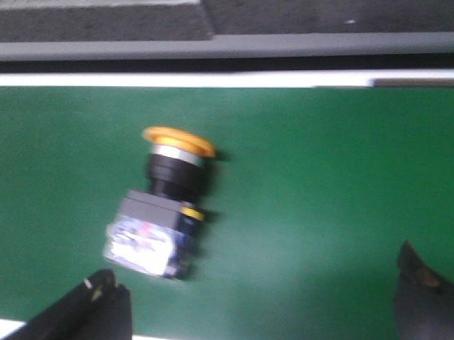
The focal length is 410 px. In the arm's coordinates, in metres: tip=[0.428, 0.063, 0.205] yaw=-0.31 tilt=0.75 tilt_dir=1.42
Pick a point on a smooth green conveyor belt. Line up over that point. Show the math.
Smooth green conveyor belt: pixel (331, 175)
Spot straight below the gripper: (292, 319)
Error right in the image: about 0.026 m
Error up in the image: about 0.076 m
Image right, in the arm's axes = (cos(yaw), sin(yaw)) = (cos(-0.31), sin(-0.31)) = (0.952, -0.305)
Image up, in the arm's axes = (-sin(yaw), cos(yaw)) = (0.305, 0.952)
Move = error right * image right + error up * image up = 0.026 * (0.952, -0.305) + 0.076 * (0.305, 0.952) = (0.048, 0.064) m
Goal = tip + move = (0.428, 0.063) + (0.048, 0.064) = (0.476, 0.127) m
Distance to move = sqrt(0.048^2 + 0.064^2) = 0.080 m
Already lined up (within 0.02 m)? 0.080 >= 0.02, so no
